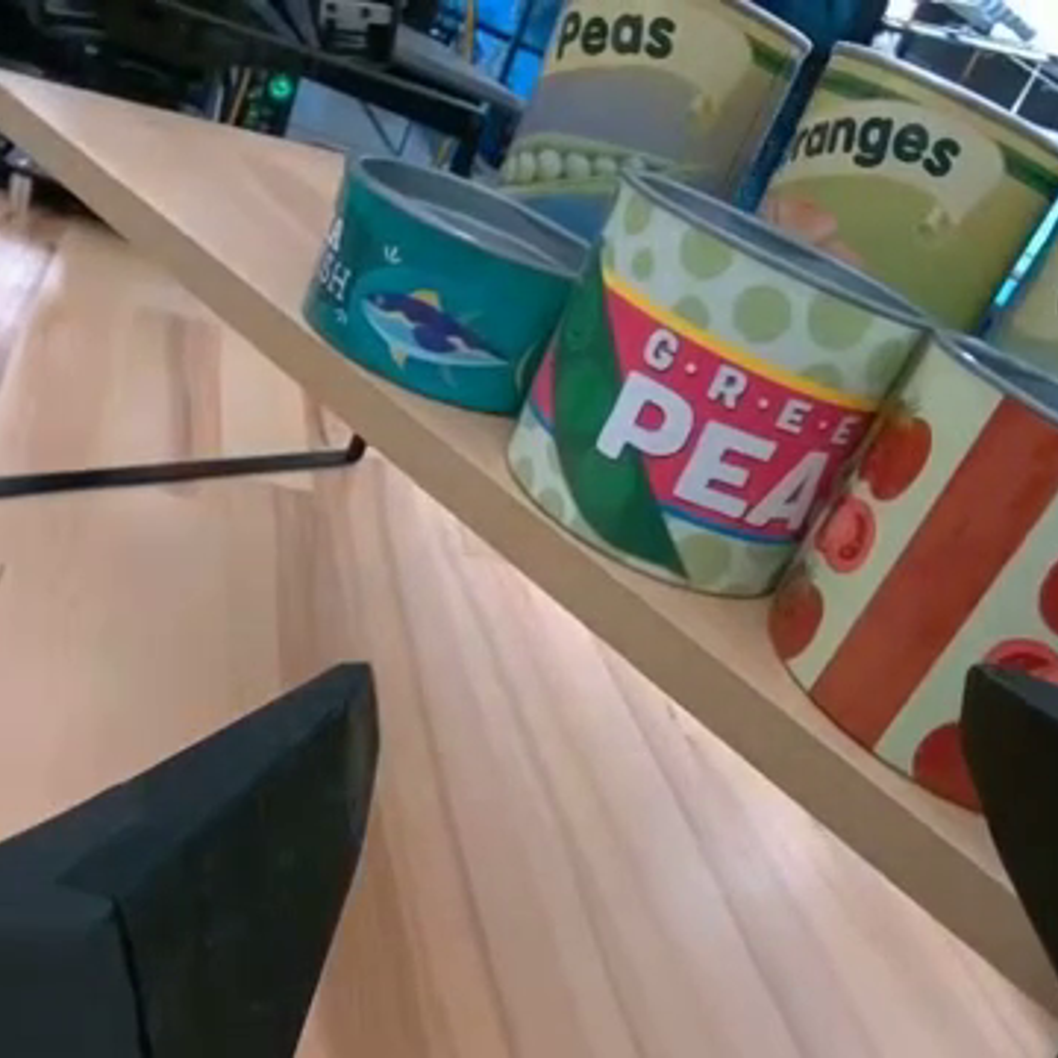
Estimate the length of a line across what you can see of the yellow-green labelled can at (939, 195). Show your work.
Physical size ≈ 6.0 cm
Edge pixels: (806, 115), (1025, 247)
Size in pixels = sqrt((1025 - 806)^2 + (247 - 115)^2) = 256 px
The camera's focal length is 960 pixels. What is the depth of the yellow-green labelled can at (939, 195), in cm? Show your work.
Distance = focal length * physical size / size in pixels = 960 * 6.0 / 256 = 22.5 cm
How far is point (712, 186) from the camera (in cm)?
25.4
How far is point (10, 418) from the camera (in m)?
0.383
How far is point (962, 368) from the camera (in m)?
0.142
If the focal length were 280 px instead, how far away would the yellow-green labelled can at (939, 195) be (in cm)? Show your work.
Distance = focal length * physical size / size in pixels = 280 * 6.0 / 256 = 6.6 cm
